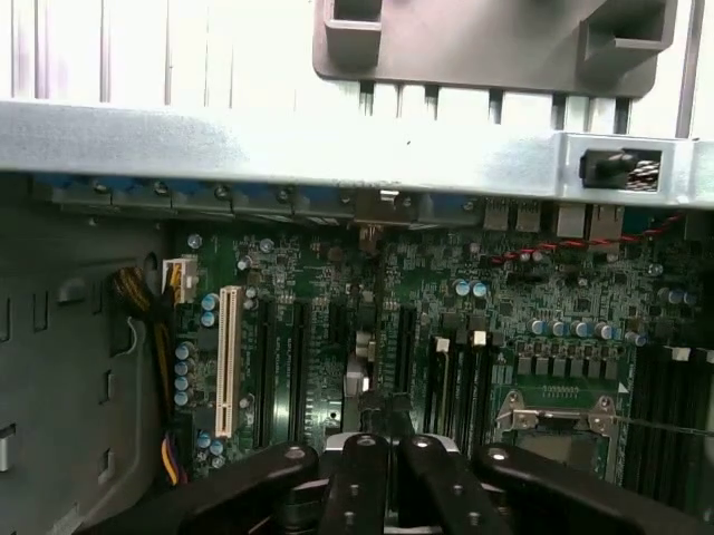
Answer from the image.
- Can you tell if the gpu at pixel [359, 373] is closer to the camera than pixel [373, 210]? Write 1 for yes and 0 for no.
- 0
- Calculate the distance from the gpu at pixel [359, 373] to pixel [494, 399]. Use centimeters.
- Straight line: 8.4 centimeters.
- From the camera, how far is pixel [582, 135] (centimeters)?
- That's 10.5 centimeters.
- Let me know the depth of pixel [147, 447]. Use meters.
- 0.244 meters.
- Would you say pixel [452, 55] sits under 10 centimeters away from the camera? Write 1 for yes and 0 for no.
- 0
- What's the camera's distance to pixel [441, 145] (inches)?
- Close to 4.1 inches.
